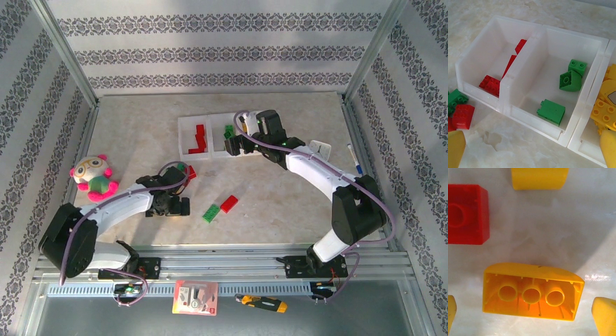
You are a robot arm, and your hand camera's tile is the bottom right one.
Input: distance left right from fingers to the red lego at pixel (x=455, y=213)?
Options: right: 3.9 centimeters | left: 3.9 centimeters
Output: left: 3.9 centimeters
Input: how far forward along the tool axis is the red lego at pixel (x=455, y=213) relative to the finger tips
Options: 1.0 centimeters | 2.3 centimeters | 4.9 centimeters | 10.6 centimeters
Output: 1.0 centimeters
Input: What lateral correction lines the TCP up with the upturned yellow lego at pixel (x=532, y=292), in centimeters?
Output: right: 0.6 centimeters
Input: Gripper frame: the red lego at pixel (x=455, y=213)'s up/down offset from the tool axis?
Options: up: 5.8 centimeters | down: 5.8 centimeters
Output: up: 5.8 centimeters
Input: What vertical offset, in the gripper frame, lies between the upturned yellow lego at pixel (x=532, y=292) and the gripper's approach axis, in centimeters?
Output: up: 0.6 centimeters
